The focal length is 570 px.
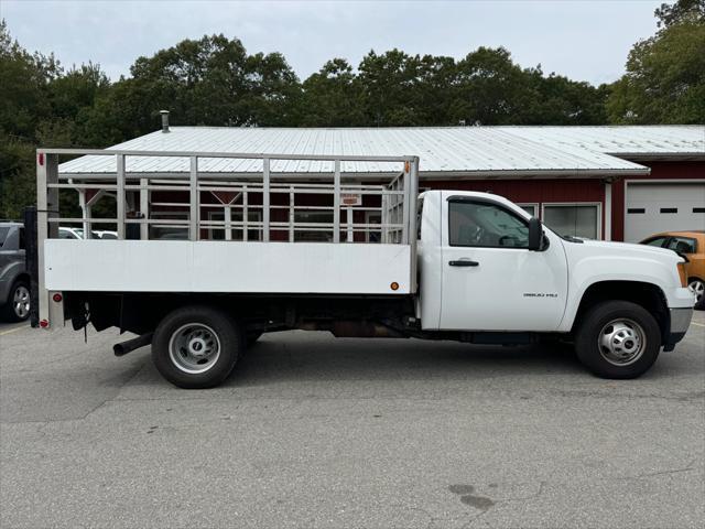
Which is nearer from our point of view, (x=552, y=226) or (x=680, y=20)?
(x=552, y=226)

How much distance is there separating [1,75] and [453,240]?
47075mm

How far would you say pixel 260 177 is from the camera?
1295 centimetres

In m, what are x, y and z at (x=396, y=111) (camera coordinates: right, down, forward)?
(3.18, -11.16, 41.69)

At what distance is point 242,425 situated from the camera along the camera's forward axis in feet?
16.2

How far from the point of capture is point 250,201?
42.4 ft

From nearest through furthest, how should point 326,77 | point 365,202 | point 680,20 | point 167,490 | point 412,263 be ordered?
point 167,490 < point 412,263 < point 365,202 < point 680,20 < point 326,77

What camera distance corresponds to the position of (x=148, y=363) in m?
7.29

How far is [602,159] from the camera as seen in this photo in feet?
49.0

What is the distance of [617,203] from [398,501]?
14.7 m

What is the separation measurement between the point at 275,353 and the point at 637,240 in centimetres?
1259

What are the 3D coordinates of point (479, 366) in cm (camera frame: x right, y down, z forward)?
(155, 124, 693)

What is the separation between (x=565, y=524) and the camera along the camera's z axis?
3.23 metres

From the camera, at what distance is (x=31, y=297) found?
5.84 metres

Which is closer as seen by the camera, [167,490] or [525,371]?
[167,490]

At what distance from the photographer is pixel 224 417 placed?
518 cm

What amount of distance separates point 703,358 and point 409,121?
1389 inches

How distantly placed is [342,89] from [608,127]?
2741cm

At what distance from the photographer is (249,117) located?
44.1m

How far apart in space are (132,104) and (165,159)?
29379 mm

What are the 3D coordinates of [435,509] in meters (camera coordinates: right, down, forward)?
(0.50, 1.47, 3.41)

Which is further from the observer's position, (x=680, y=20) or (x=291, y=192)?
(x=680, y=20)

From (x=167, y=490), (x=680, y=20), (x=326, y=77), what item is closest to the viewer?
(x=167, y=490)
